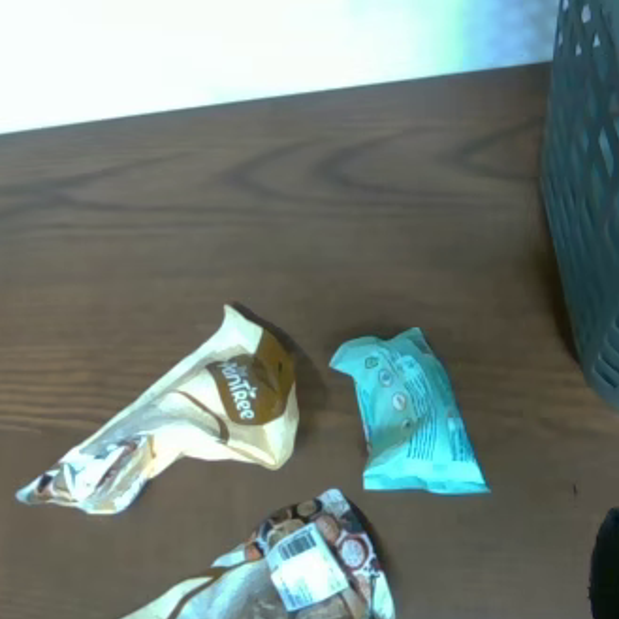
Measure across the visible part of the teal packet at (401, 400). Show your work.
Real size ≈ 10.0 cm
Edges: (385, 340), (426, 489)
Apparent size = sqrt((426 - 385)^2 + (489 - 340)^2) = 155 px
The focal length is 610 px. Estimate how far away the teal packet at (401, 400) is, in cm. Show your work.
Distance = focal length * real size / apparent size = 610 * 10.0 / 155 = 39.4 cm
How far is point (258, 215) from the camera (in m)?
0.549
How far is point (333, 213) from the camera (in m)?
0.530
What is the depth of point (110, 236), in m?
0.581
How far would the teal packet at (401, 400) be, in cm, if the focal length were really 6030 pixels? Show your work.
Distance = focal length * real size / apparent size = 6030 * 10.0 / 155 = 389.0 cm
